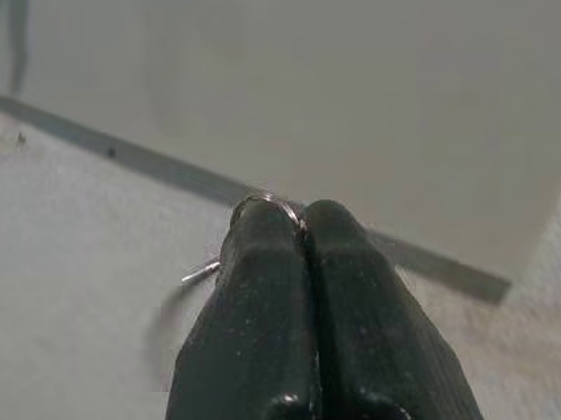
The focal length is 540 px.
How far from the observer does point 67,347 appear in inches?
11.54

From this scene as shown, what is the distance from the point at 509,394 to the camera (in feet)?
0.646

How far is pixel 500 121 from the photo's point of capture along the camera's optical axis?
164 millimetres

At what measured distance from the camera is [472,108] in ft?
0.541

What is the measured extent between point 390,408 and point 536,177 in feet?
0.427

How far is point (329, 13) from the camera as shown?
0.175 m

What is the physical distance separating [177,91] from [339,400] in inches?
6.47

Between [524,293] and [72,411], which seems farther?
[72,411]

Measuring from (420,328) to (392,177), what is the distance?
0.121 m

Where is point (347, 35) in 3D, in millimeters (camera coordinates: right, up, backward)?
(22, 57, -175)

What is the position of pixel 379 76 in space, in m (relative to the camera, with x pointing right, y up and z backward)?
(0.032, 0.043, -0.174)

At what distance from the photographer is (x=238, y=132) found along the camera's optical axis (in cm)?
20.1

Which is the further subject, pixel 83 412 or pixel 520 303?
pixel 83 412

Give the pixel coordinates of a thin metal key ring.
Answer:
[267, 198]

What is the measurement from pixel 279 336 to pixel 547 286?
0.475 feet

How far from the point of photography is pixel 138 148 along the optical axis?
0.225 m

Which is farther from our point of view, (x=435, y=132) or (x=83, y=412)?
(x=83, y=412)

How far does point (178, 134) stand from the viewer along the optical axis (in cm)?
21.2
